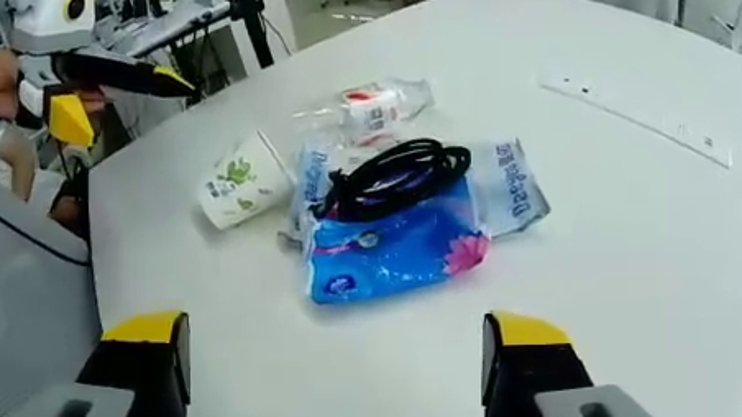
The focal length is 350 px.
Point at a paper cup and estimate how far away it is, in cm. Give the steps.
Location: (250, 181)
Edges: (225, 156), (259, 213)
Apparent size = sqrt((259 - 225)^2 + (213 - 156)^2) = 66 px
Actual size ≈ 5.8 cm
Depth = focal length * actual size / apparent size = 350 * 5.8 / 66 = 30.8 cm
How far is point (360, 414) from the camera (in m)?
0.164
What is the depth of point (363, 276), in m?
0.230
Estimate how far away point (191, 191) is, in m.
0.381
